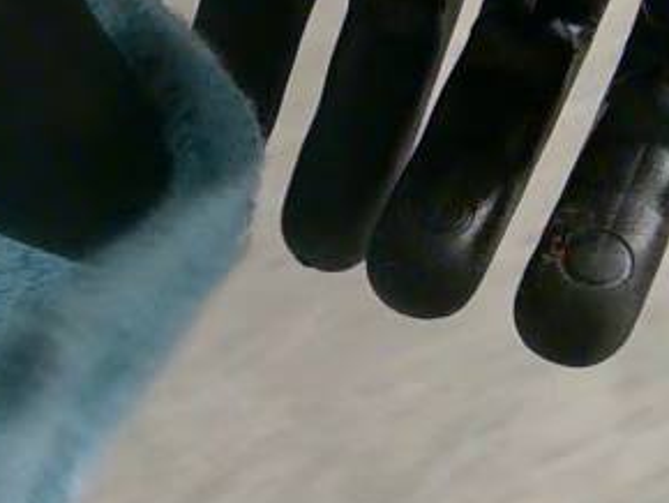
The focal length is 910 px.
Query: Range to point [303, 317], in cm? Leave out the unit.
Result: 60.8
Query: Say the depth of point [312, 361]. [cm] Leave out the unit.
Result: 60.6
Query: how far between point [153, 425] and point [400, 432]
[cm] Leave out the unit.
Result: 16.5
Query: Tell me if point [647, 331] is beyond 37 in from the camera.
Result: No.
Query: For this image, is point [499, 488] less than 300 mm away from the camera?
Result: No.
